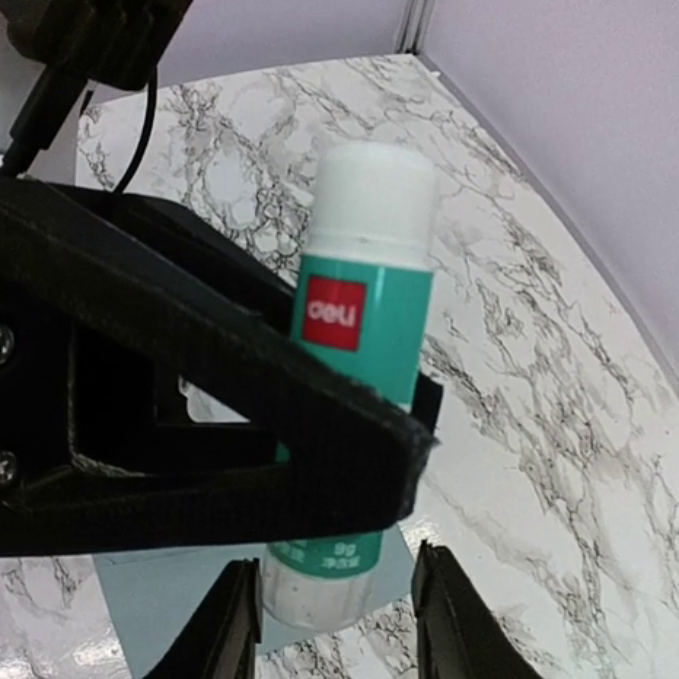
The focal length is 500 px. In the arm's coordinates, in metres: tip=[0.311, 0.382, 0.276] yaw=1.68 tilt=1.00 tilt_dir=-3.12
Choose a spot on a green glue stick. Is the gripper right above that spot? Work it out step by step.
Green glue stick: at (366, 277)
Where the gripper would land: (325, 580)
Gap right in the picture ≈ -0.002 m
Gap up in the picture ≈ 0.034 m
Picture right, in the arm's axes = (cos(yaw), sin(yaw)) = (cos(1.68), sin(1.68)) = (-0.109, 0.994)
Picture up, in the arm's axes = (-sin(yaw), cos(yaw)) = (-0.994, -0.109)
Move = gap right · picture right + gap up · picture up = -0.002 · (-0.109, 0.994) + 0.034 · (-0.994, -0.109) = (-0.034, -0.006) m
New position = tip + move = (0.311, 0.382) + (-0.034, -0.006) = (0.277, 0.376) m
Distance to move = √((-0.034)² + (-0.006)²) = 0.035 m
Lined up (within 0.02 m)? 0.035 ≥ 0.02, so no
